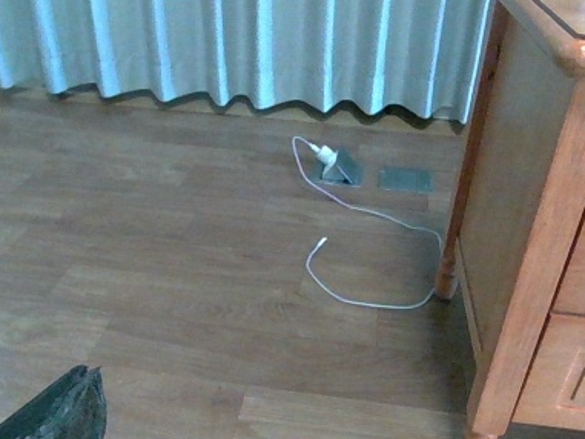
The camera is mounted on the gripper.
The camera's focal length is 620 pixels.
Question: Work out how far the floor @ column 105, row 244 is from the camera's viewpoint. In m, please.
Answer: roughly 1.135 meters

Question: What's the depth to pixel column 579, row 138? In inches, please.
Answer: roughly 18.8 inches

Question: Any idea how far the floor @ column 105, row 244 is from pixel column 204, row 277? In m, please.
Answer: roughly 0.215 meters

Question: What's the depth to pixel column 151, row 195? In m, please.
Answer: roughly 1.303 meters

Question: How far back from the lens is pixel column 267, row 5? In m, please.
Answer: roughly 1.588 meters

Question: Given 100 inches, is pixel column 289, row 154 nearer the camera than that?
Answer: yep

